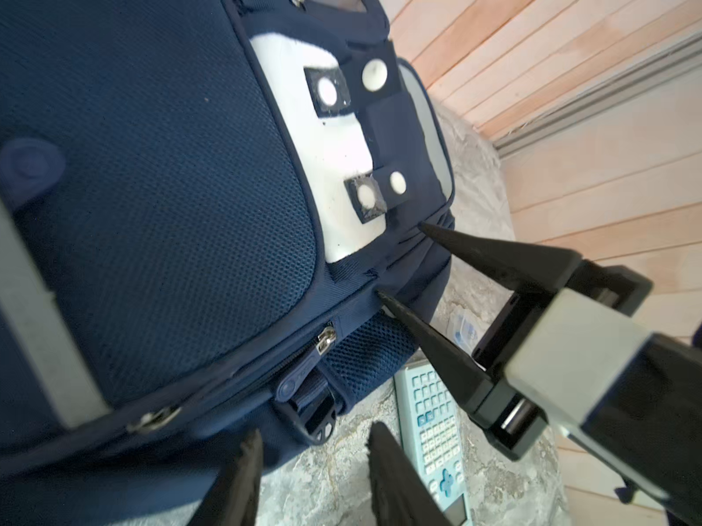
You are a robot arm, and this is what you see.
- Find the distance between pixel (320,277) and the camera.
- About 12.9 centimetres.
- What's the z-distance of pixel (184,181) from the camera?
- About 10.1 centimetres.
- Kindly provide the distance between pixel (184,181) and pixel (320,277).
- I'd say 6.4 centimetres.
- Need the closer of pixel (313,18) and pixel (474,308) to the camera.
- Pixel (313,18), by the look of it.
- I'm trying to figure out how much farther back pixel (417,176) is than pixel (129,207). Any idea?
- 13.3 centimetres more distance.
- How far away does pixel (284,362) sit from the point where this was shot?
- 12.8 centimetres, roughly.
